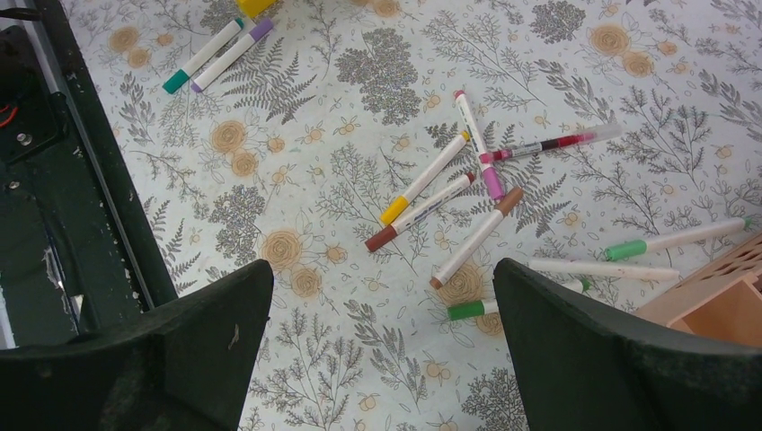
Determine if the teal marker located at (734, 224) sits right or left of the purple marker located at (250, 39) in the picture.
Answer:
right
If you start at the purple marker located at (250, 39) and move toward the teal marker located at (734, 224) in the picture, do you go down or up?
Answer:
down
